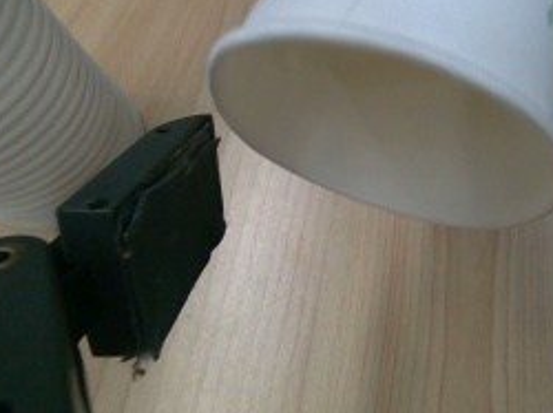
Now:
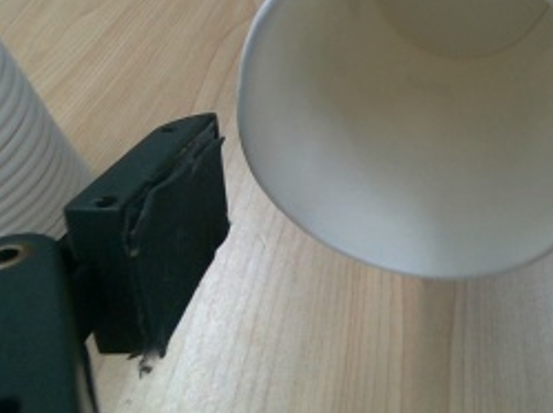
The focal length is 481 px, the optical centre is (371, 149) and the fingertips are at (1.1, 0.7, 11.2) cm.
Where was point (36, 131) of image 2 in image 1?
[65, 62]
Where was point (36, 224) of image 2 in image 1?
[79, 158]
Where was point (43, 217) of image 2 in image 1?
[85, 150]
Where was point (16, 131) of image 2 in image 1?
[44, 64]
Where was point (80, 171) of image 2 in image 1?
[116, 97]
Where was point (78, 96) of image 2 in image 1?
[104, 15]
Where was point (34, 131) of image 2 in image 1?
[63, 62]
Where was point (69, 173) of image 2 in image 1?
[105, 101]
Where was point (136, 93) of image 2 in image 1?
[162, 9]
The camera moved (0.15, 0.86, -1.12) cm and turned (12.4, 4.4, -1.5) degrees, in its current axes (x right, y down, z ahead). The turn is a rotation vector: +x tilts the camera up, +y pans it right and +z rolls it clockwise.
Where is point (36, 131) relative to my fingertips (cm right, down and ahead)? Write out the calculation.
In image 1: (65, 62)
Lens distortion: small
Corrected for the turn = (65, 62) rotated by (-12.4, -4.4, 1.5) degrees = (18, 157)
Shift in y = 157 - 131 = 26 px
Pixels from centre = 157 - 149 = 8 px
Depth = (focal length × move down - pixels from centre × move ahead) / shift = (481 × 0.86 - 8 × (-1.12)) / 26 = (413.66 - (-8.96)) / 26 = 422.62 / 26 = 16.3 cm
Right of the camera = (x - centre x) × depth / focal length = (36 - 371) × 16.3 / 481 = -11.4 cm
Down from the camera = (y - centre y) × depth / focal length = (131 - 149) × 16.3 / 481 = -0.6 cm
From the fingertips = (right, down, depth) - fingertips = (-11.4, -0.6, 16.3) - (1.1, 0.7, 11.2) = (-12.5, -1.3, 5.1) cm
Between the fingers? no
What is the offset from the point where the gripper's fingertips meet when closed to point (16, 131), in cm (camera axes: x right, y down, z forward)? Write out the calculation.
In image 1: (44, 64)
Lens distortion: small
Corrected for the turn = (44, 64) rotated by (-12.4, -4.4, 1.5) degrees = (-6, 158)
Shift in y = 158 - 131 = 27 px
Pixels from centre = 158 - 149 = 9 px
Depth = (focal length × move down - pixels from centre × move ahead) / shift = (481 × 0.86 - 9 × (-1.12)) / 27 = (413.66 - (-10.08)) / 27 = 423.74 / 27 = 15.7 cm
Right of the camera = (x - centre x) × depth / focal length = (16 - 371) × 15.7 / 481 = -11.6 cm
Down from the camera = (y - centre y) × depth / focal length = (131 - 149) × 15.7 / 481 = -0.6 cm
From the fingertips = (right, down, depth) - fingertips = (-11.6, -0.6, 15.7) - (1.1, 0.7, 11.2) = (-12.7, -1.3, 4.5) cm
Between the fingers? no
